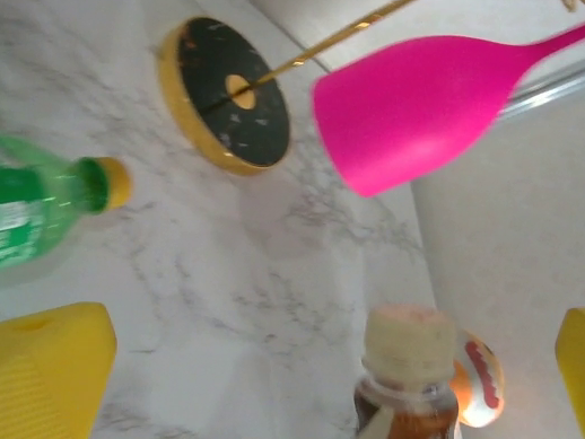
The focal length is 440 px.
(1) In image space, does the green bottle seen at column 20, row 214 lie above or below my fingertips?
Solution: above
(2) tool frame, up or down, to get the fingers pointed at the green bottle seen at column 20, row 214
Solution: down
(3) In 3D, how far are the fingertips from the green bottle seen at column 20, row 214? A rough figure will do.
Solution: about 157 millimetres
